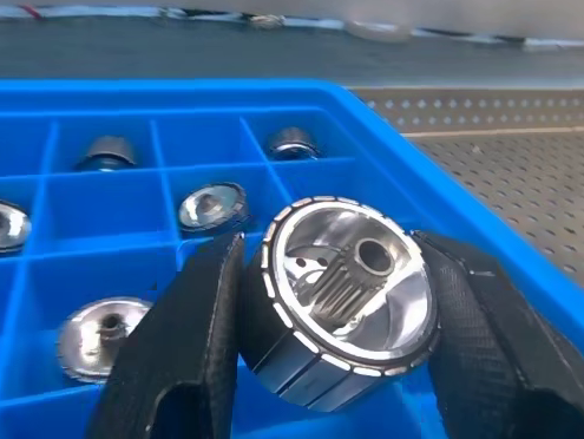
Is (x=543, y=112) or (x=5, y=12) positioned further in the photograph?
(x=5, y=12)

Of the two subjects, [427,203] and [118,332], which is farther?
[427,203]

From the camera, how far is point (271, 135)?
274 millimetres

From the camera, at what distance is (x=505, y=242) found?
0.560 feet

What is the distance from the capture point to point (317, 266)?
0.305ft

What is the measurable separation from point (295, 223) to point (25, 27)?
54.8cm

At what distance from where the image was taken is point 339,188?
247 mm

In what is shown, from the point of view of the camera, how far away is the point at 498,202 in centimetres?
31.0

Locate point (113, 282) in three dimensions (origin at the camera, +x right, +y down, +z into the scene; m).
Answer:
(-0.063, 0.023, 0.164)

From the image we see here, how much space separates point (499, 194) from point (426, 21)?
1.496ft

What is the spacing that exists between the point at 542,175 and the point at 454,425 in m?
0.33

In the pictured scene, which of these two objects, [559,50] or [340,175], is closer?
[340,175]

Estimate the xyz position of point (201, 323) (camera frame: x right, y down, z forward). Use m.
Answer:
(-0.013, 0.015, 0.069)

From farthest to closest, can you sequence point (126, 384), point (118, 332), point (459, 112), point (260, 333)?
point (459, 112) → point (118, 332) → point (260, 333) → point (126, 384)

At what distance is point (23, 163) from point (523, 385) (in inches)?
9.69

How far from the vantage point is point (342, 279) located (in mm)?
85

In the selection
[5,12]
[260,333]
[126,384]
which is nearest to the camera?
[126,384]

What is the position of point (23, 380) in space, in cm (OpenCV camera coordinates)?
(-7.9, 4.7, 13.4)

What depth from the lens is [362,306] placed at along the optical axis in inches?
3.35

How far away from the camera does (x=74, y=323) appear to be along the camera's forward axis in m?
0.15

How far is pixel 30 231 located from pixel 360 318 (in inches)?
5.23

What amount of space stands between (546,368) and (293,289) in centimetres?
4.2

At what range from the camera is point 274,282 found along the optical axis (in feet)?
0.27
